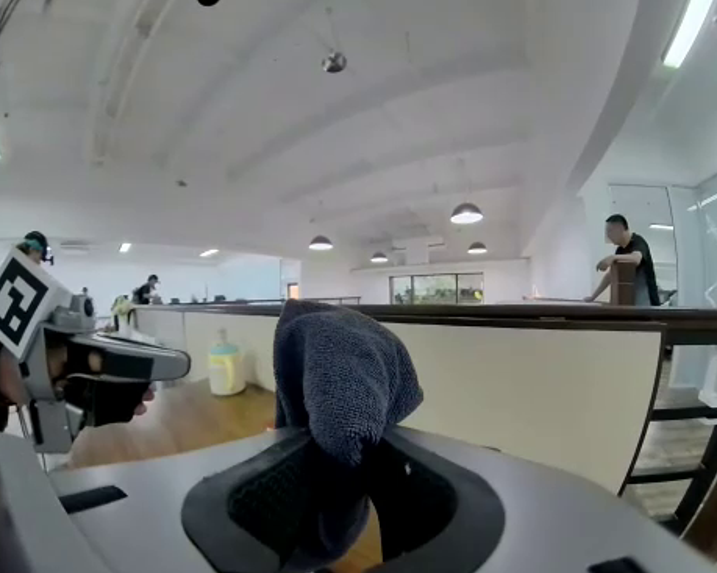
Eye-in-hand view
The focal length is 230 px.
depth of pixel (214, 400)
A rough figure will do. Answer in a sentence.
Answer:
Pixel (214, 400) sits about 2 feet away.
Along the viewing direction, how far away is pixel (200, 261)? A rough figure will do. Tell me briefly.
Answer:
Around 16 feet.
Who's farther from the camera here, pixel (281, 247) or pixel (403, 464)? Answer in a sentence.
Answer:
Pixel (281, 247) is further.
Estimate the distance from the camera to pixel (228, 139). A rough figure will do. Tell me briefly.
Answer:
Roughly 10 feet.
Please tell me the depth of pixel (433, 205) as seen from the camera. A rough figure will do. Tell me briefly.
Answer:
Somewhere near 17 feet.
